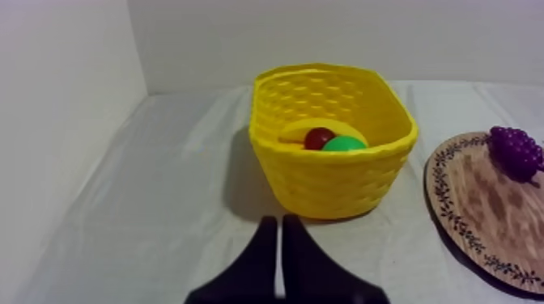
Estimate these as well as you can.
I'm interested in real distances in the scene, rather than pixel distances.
Between the point at (520, 21) and the point at (273, 71), the distance is 655 millimetres.
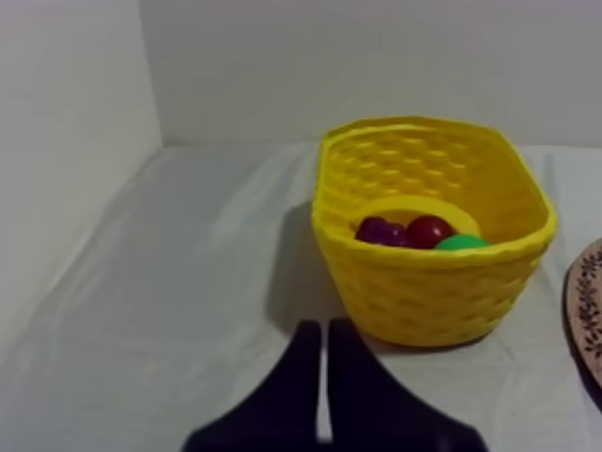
Between the small red fruit at pixel (429, 230) and the yellow basket at pixel (440, 301), the distance is 117 millimetres.
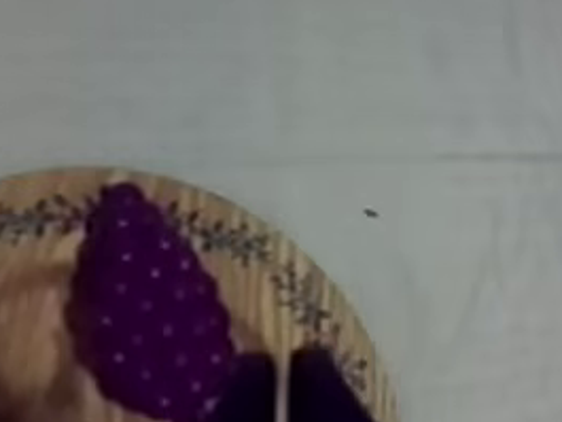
Between the point at (376, 41) and the grapes at pixel (149, 302), the distance is 242 millimetres.
